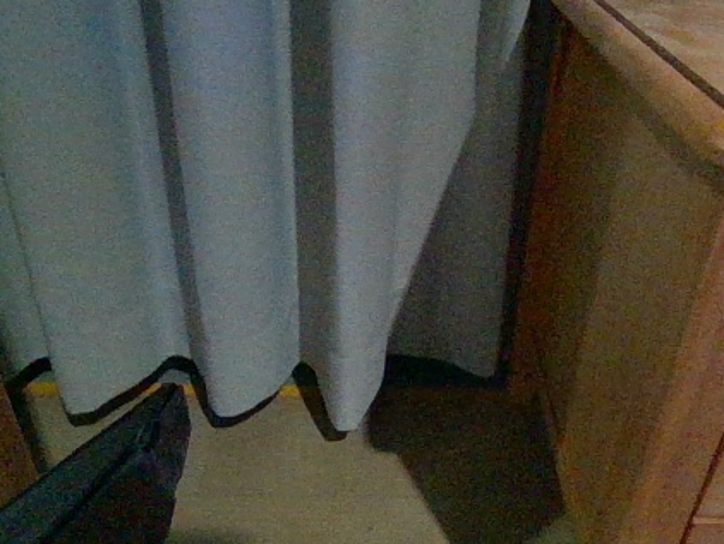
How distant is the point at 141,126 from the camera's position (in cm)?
65.7

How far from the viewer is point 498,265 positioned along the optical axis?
0.732 metres

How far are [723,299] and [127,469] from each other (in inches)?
11.32

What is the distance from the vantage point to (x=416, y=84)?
2.079 feet

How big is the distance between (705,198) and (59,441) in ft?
2.594

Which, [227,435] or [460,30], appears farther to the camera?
[227,435]

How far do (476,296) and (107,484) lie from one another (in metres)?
0.690

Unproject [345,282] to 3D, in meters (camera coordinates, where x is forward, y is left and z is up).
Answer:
(0.681, 0.015, -0.010)

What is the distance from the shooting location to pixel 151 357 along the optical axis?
790mm

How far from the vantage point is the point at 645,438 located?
1.189 feet

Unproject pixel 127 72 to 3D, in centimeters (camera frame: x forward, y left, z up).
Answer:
(62.3, 21.0, 17.9)

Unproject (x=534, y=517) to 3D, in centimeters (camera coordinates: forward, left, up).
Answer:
(71.1, -18.2, -25.8)

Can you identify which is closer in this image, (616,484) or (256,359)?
(616,484)

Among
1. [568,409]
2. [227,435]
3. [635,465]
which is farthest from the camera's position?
[227,435]

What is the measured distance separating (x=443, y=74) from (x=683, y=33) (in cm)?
28.5

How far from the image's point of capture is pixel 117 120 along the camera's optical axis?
0.639 meters

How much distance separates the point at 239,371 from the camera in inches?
29.37

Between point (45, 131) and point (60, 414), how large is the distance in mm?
426

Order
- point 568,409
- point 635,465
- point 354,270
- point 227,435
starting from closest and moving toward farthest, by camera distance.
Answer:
point 635,465, point 568,409, point 354,270, point 227,435

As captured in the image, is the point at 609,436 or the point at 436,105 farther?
the point at 436,105

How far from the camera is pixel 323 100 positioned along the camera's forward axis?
60.7cm

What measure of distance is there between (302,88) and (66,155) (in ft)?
0.718

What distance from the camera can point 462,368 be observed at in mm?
824
